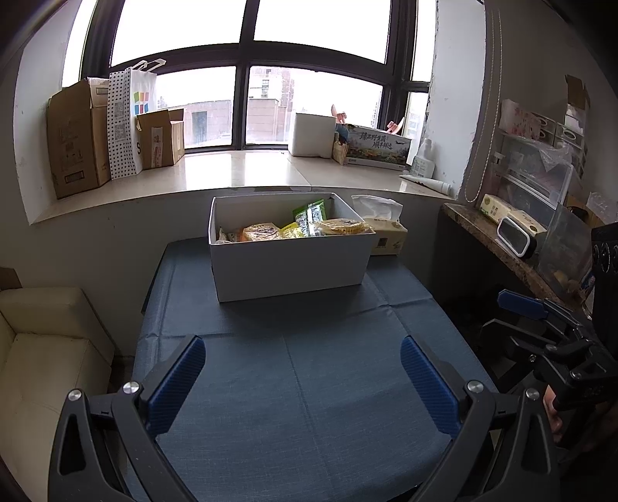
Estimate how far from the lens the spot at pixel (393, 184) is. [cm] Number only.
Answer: 70.3
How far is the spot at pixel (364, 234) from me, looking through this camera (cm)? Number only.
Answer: 40.9
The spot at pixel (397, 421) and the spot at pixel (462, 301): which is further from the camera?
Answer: spot at pixel (462, 301)
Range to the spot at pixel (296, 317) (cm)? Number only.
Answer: 39.9
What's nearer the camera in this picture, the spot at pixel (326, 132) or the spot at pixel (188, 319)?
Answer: spot at pixel (188, 319)
